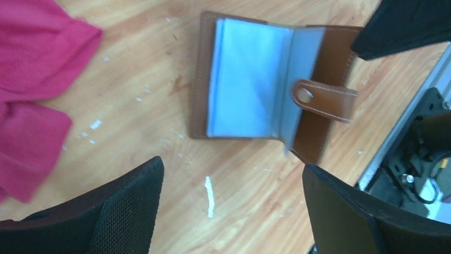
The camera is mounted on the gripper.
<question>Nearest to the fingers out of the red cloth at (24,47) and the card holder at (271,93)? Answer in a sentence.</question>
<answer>The card holder is nearest.</answer>
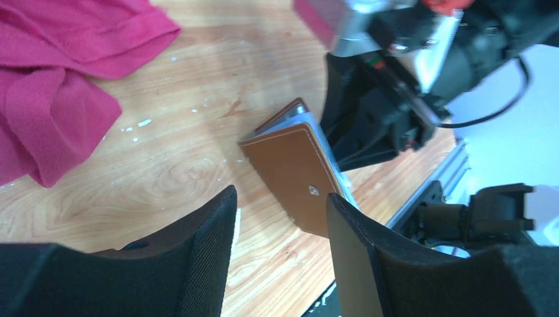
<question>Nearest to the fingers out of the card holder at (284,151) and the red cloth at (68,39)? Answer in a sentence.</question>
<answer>The card holder is nearest.</answer>
